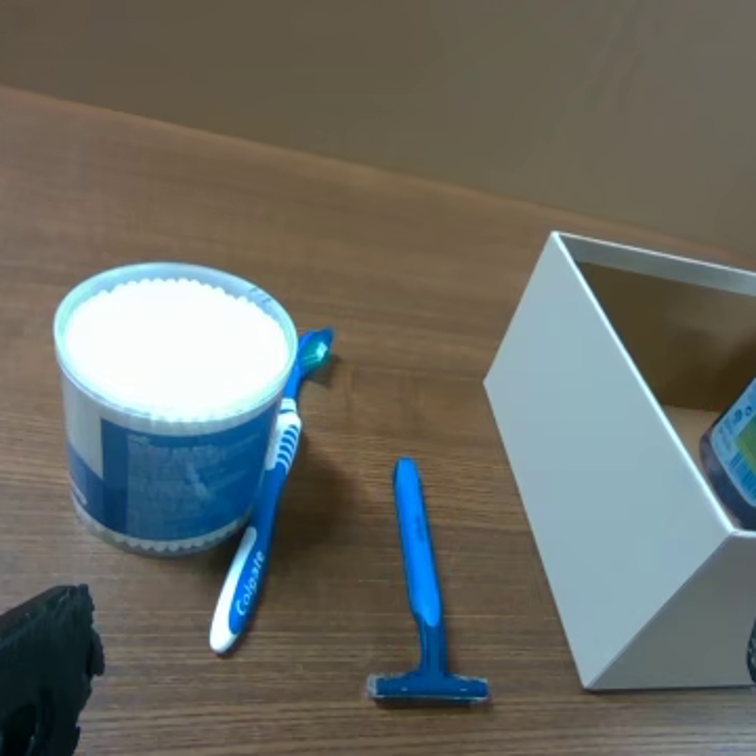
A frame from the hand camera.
How far away along the pointing direction is the razor at (421, 578) from the gripper fingertips (m)? Digits only. 0.139
